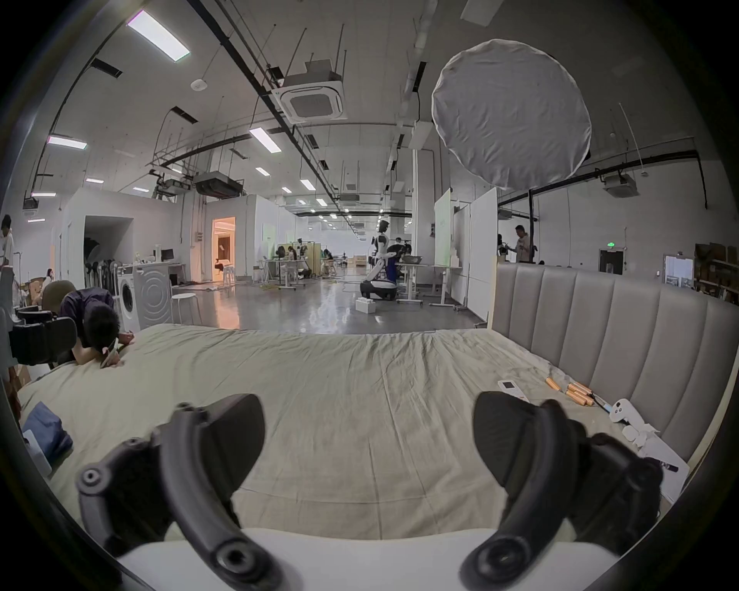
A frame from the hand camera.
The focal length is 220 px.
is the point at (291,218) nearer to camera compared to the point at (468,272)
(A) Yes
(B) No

B

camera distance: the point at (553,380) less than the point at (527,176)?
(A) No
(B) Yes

B

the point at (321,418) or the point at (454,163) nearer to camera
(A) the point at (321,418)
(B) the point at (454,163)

A

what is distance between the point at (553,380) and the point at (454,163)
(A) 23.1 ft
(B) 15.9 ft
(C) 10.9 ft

A

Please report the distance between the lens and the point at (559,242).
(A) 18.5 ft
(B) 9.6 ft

A

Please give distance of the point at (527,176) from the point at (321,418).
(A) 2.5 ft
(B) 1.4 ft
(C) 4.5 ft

C

